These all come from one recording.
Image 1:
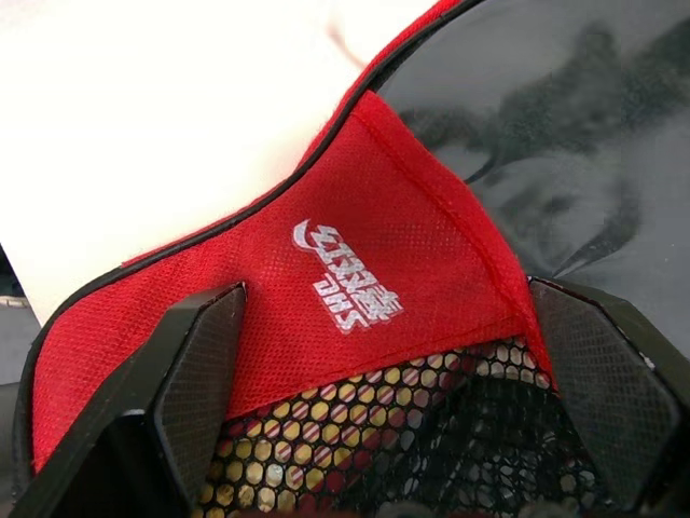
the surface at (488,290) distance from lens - 10.2 centimetres
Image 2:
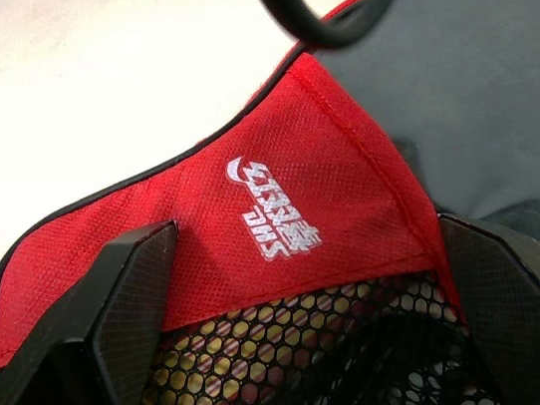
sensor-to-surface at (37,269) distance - 10.4 centimetres
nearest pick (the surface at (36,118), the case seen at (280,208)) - the case seen at (280,208)
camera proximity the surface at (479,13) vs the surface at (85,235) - the surface at (85,235)
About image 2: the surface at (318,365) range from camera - 8.6 centimetres
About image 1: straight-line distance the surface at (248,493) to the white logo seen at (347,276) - 5.2 centimetres
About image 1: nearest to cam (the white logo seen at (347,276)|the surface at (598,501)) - the surface at (598,501)
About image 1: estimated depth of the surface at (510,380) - 9.9 centimetres
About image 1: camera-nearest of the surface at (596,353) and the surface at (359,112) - the surface at (596,353)
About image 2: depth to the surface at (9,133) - 14.3 centimetres
